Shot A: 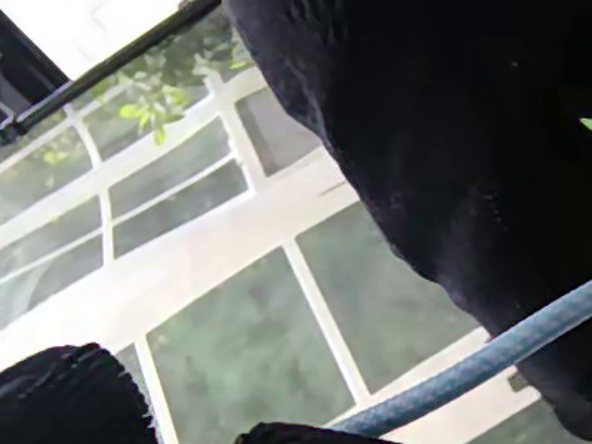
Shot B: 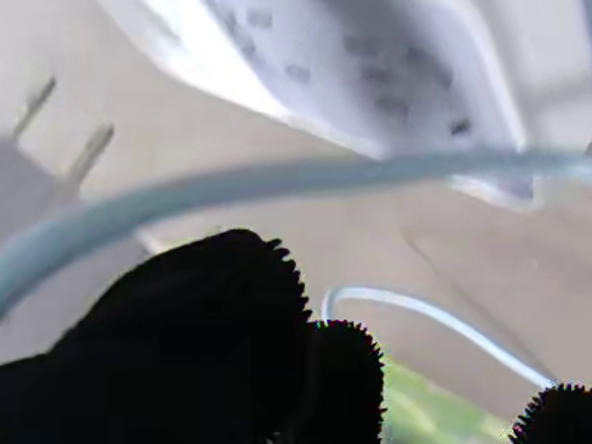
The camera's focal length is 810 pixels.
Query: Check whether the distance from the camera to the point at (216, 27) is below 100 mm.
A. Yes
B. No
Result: B.
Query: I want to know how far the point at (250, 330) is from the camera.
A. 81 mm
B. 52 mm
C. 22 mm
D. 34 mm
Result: A.
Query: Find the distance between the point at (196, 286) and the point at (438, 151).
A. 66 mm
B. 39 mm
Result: A.
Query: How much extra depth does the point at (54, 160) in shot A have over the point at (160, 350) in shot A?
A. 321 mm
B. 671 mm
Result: A.
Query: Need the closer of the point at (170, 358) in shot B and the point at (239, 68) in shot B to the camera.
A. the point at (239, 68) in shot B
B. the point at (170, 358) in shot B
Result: B.
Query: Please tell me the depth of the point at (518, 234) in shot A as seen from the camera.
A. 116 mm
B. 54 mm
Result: A.
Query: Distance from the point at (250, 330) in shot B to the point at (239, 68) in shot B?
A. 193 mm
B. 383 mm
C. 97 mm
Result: C.
